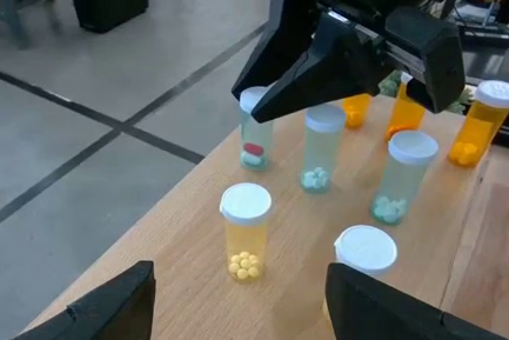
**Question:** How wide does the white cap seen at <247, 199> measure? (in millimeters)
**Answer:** 26 millimeters

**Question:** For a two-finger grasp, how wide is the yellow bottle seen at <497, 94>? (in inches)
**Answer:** 1.0 inches

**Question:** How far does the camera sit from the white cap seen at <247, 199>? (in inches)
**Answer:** 8.0 inches

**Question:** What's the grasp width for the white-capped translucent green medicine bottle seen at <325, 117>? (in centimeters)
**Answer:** 2.2 centimeters

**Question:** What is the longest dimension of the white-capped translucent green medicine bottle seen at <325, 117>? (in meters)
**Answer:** 0.065 meters

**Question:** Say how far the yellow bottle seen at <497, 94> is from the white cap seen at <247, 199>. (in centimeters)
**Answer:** 20.0 centimeters

